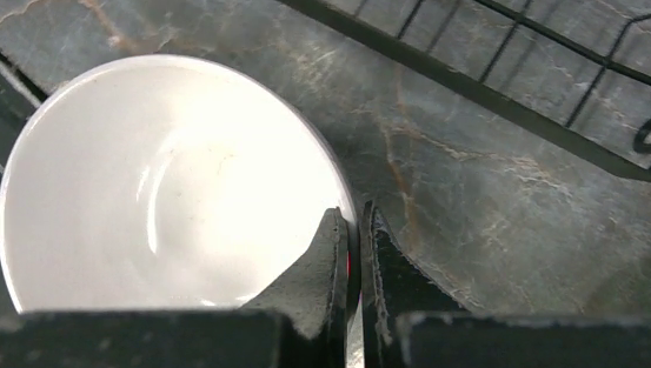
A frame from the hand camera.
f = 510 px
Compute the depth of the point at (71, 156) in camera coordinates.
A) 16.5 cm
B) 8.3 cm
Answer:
A
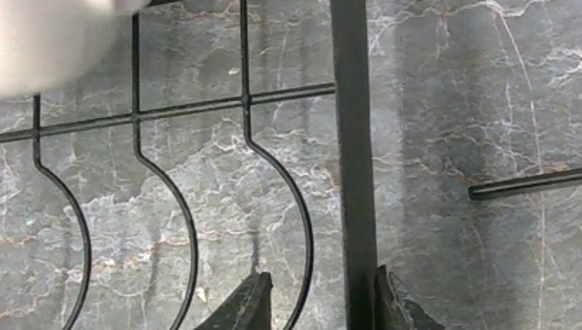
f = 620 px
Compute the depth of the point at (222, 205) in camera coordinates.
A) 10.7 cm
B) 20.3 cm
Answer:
B
